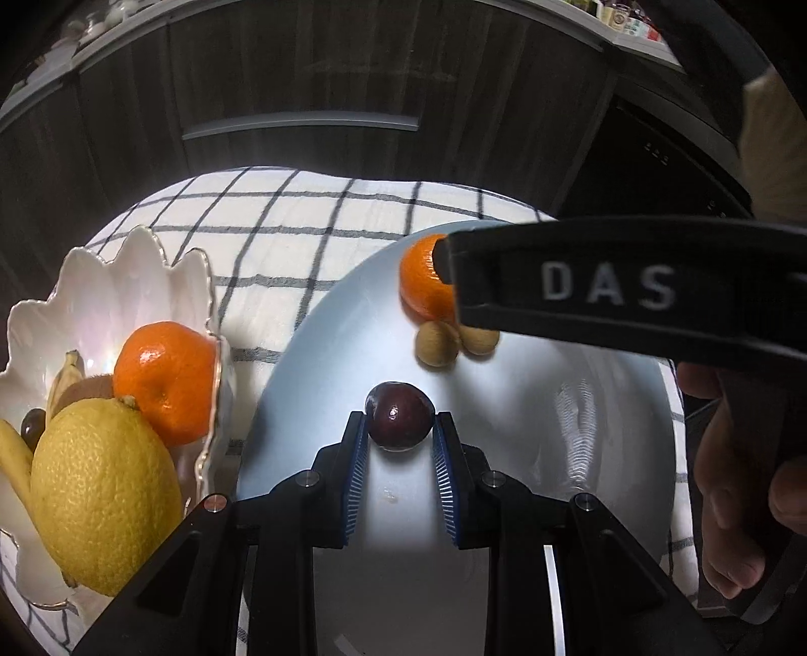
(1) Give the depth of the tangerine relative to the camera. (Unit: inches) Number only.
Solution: 3.1
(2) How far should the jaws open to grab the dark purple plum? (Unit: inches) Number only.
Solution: 1.1
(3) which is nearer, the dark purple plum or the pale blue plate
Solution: dark purple plum
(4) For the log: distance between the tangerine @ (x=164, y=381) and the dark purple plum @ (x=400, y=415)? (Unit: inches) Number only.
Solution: 3.3
